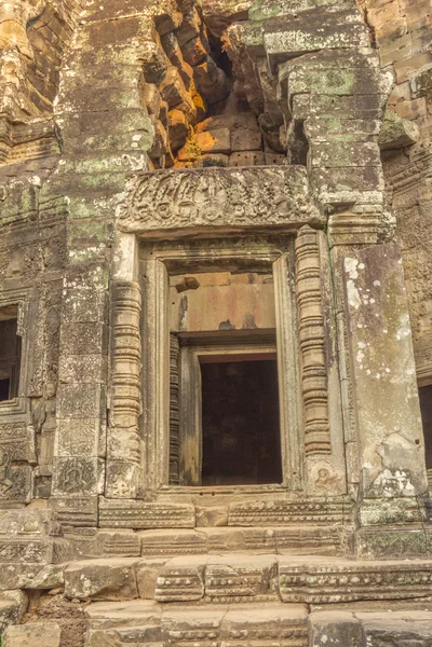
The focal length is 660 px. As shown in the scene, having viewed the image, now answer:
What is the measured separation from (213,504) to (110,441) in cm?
127

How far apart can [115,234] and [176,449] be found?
3157mm

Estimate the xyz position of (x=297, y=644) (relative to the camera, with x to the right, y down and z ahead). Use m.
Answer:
(0.55, 2.15, 4.45)

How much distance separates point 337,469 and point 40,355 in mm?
3773

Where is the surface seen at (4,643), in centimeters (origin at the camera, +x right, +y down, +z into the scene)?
(-160, 242, 502)

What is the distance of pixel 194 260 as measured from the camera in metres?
7.63

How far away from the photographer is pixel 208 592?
4.98m

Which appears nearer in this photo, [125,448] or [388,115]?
[125,448]

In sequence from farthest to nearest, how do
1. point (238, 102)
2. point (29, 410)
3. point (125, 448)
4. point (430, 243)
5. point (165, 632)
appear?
1. point (238, 102)
2. point (430, 243)
3. point (29, 410)
4. point (125, 448)
5. point (165, 632)

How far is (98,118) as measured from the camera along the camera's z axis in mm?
7984

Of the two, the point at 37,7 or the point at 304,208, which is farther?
the point at 37,7

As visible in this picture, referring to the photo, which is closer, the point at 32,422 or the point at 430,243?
the point at 32,422

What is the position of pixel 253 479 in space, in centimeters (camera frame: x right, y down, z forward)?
(71, 298, 1268)

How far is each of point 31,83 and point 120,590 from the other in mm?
9842

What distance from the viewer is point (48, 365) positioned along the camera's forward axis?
7.87 m

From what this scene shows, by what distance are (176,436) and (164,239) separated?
114 inches

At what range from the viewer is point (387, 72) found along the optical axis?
7617 millimetres

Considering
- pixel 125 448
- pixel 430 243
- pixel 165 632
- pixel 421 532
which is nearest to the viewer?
pixel 165 632

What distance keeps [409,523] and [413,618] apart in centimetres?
137

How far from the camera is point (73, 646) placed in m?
5.18

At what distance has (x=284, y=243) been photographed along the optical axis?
7.62 m

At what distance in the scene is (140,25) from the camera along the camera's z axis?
27.7 ft

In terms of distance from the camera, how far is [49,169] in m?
8.95
